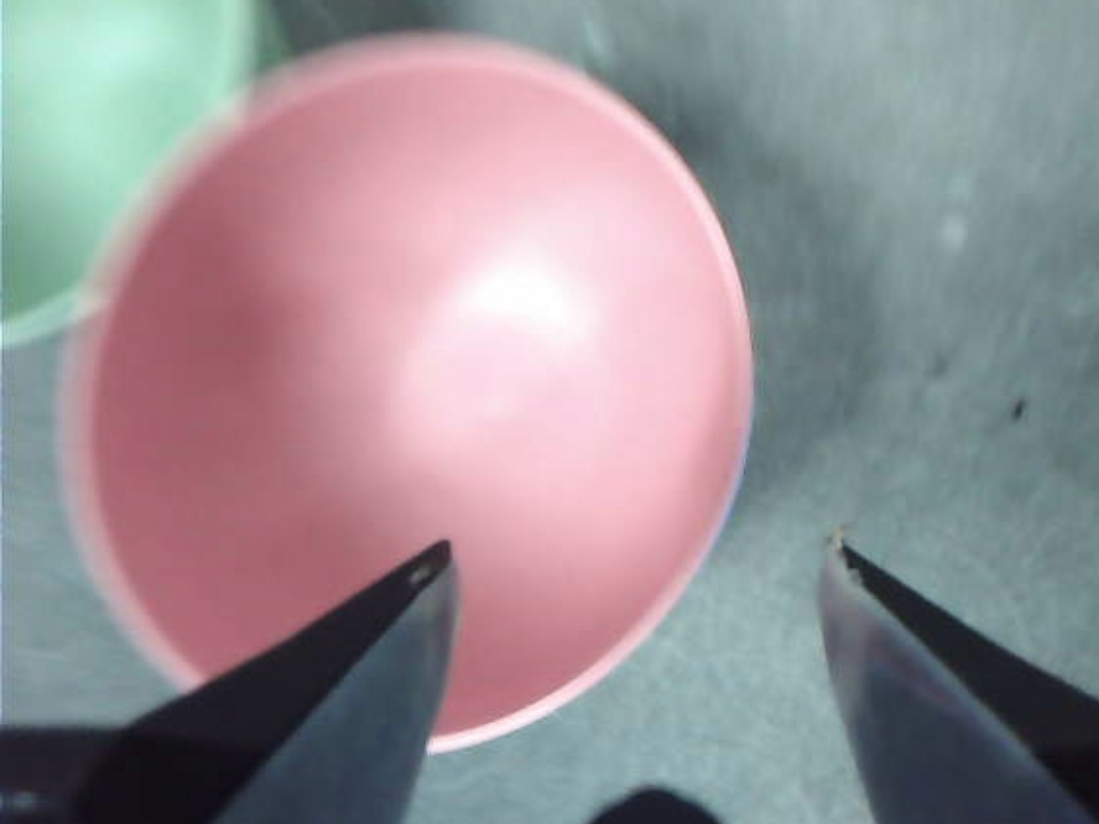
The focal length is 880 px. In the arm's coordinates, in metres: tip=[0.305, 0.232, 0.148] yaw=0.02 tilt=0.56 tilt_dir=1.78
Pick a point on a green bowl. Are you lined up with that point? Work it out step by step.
Green bowl: at (137, 26)
Going straight down, the gripper lands at: (685, 560)
Offset right in the image ~ -0.181 m
Offset up in the image ~ 0.171 m
Image right, in the arm's axes = (cos(yaw), sin(yaw)) = (cos(0.02), sin(0.02)) = (1.000, 0.020)
Image up, in the arm's axes = (-sin(yaw), cos(yaw)) = (-0.020, 1.000)
Move = offset right * image right + offset up * image up = -0.181 * (1.000, 0.020) + 0.171 * (-0.020, 1.000) = (-0.184, 0.167) m
Goal = tip + move = (0.305, 0.232) + (-0.184, 0.167) = (0.121, 0.399) m
Length of the move = sqrt((-0.184)**2 + 0.167**2) = 0.248 m
Lined up (within 0.02 m)? 0.248 >= 0.02, so no
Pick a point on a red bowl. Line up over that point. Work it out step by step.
Red bowl: at (432, 303)
Going straight down, the gripper lands at: (685, 560)
Offset right in the image ~ -0.071 m
Offset up in the image ~ 0.070 m
Image right, in the arm's axes = (cos(yaw), sin(yaw)) = (cos(0.02), sin(0.02)) = (1.000, 0.020)
Image up, in the arm's axes = (-sin(yaw), cos(yaw)) = (-0.020, 1.000)
Move = offset right * image right + offset up * image up = -0.071 * (1.000, 0.020) + 0.070 * (-0.020, 1.000) = (-0.072, 0.069) m
Goal = tip + move = (0.305, 0.232) + (-0.072, 0.069) = (0.233, 0.301) m
Length of the move = sqrt((-0.072)**2 + 0.069**2) = 0.100 m
Lined up already (within 0.02 m)? 0.100 >= 0.02, so no
